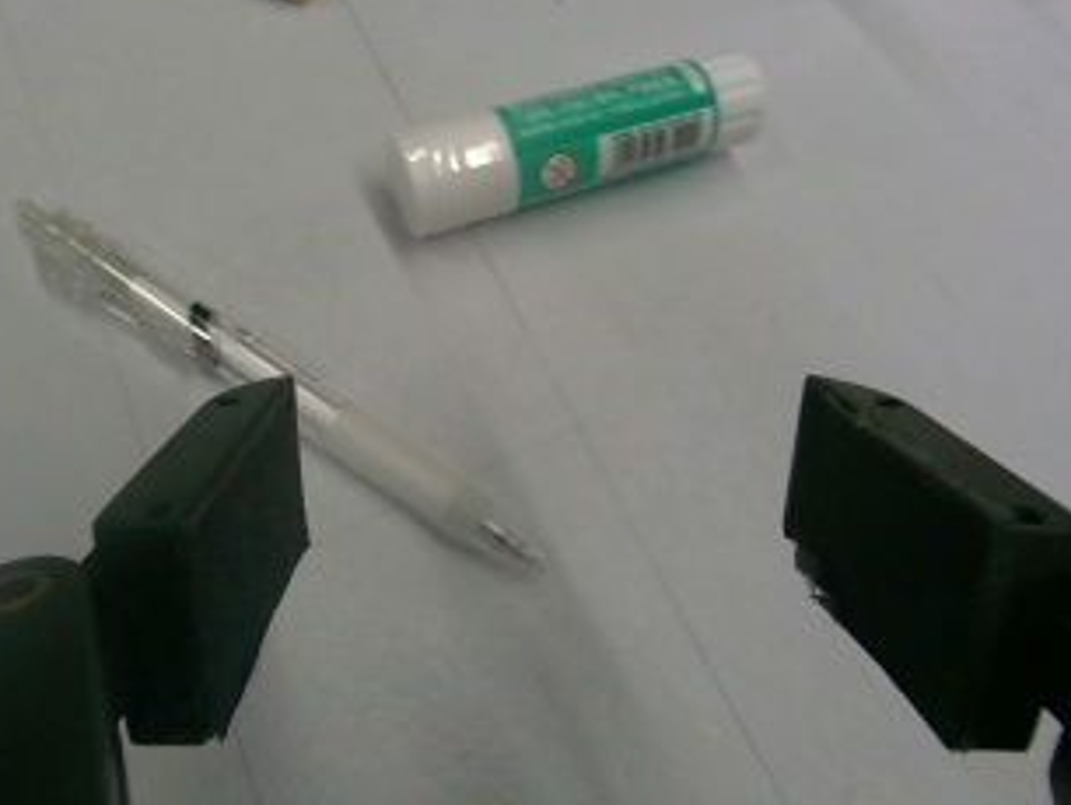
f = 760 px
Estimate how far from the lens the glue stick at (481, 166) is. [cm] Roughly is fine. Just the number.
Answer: 18
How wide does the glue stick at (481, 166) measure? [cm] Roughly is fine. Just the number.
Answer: 2
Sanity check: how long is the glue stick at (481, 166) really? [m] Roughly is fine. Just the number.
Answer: 0.10
